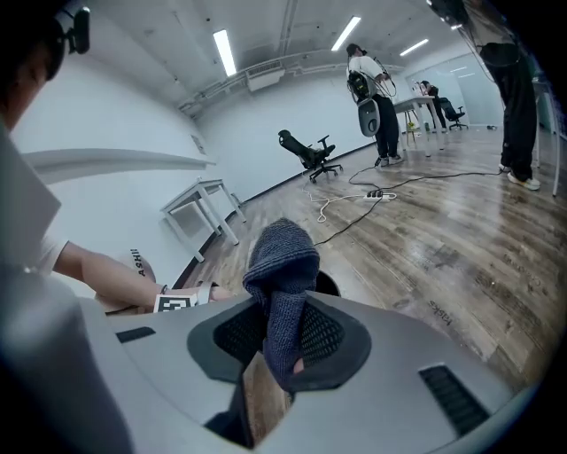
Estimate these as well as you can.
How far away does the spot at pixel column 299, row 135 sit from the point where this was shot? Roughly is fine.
3.3 meters.
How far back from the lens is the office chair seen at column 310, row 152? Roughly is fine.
2.1 meters.
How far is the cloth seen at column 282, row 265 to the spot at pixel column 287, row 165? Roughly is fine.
3.9 meters.
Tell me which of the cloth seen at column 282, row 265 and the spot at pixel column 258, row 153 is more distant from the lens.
The spot at pixel column 258, row 153.
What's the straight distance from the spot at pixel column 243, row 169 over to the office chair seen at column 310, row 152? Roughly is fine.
2.1 meters.
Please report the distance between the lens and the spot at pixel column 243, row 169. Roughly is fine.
3.5 meters.
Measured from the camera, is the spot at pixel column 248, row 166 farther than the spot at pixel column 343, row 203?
Yes.
